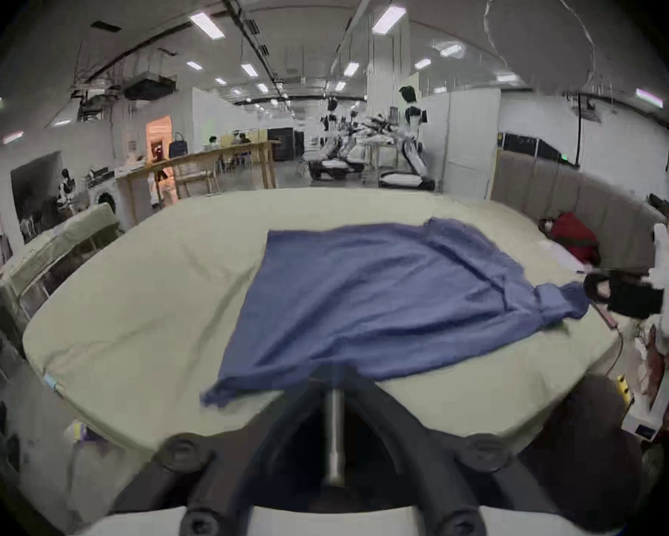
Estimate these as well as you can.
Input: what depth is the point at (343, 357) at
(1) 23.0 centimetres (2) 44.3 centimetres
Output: (1) 23.0 centimetres
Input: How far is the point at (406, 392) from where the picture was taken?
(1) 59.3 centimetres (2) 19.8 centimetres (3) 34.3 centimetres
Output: (2) 19.8 centimetres
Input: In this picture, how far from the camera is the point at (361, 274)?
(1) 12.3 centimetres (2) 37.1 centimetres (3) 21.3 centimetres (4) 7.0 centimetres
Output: (2) 37.1 centimetres
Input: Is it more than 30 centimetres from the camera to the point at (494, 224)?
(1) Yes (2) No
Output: (1) Yes
